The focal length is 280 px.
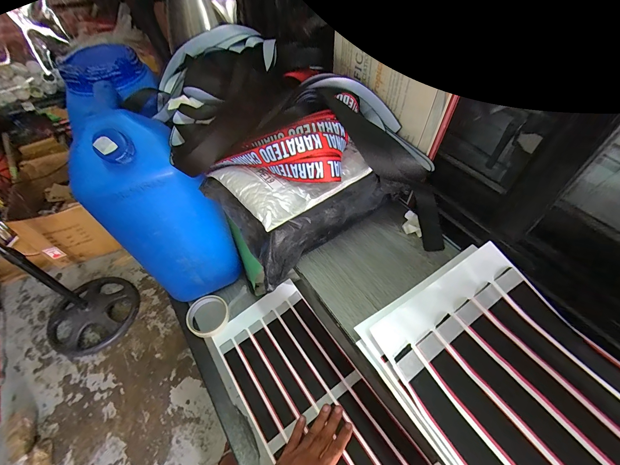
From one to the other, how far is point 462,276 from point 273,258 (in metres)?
0.23

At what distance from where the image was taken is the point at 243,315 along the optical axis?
634mm

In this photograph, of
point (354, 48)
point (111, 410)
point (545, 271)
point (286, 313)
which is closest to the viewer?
point (545, 271)

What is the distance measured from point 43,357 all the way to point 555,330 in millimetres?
1931

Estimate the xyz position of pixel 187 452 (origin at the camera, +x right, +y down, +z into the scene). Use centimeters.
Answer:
(-48.4, 87.0, 112.0)

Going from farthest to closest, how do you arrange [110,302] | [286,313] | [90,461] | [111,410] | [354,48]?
[110,302], [111,410], [90,461], [286,313], [354,48]

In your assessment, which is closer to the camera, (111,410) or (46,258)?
(111,410)

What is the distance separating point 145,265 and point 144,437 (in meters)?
1.07

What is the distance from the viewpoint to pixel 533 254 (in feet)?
1.12

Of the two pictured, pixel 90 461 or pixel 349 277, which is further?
pixel 90 461

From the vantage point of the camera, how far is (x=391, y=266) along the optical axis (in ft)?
1.25

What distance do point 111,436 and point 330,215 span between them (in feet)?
4.76

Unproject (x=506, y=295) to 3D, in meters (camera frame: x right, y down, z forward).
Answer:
(0.234, 0.075, 0.336)

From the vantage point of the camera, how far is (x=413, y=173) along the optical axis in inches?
14.08

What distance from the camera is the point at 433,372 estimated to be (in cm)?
27.7

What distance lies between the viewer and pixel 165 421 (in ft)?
3.88

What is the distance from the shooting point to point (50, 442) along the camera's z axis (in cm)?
113.4

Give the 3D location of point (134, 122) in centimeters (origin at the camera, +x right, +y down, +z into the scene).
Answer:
(-23.8, -15.0, 38.5)

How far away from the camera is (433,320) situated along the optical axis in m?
0.31

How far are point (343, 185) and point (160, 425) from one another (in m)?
1.37

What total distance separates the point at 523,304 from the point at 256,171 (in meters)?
0.35

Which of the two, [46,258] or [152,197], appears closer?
[152,197]

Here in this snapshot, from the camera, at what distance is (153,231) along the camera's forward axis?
0.47m
